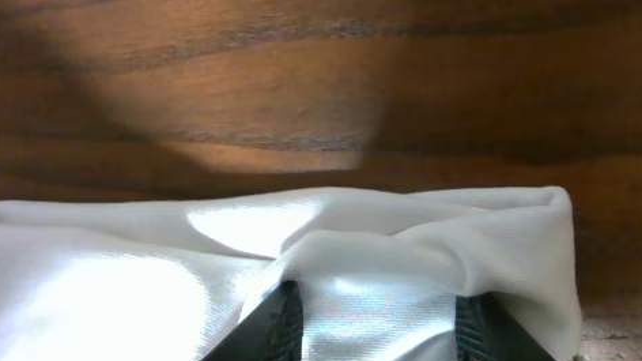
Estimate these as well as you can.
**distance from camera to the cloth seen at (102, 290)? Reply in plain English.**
I'd say 114 mm.

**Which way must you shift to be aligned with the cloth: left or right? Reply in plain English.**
Easy: left.

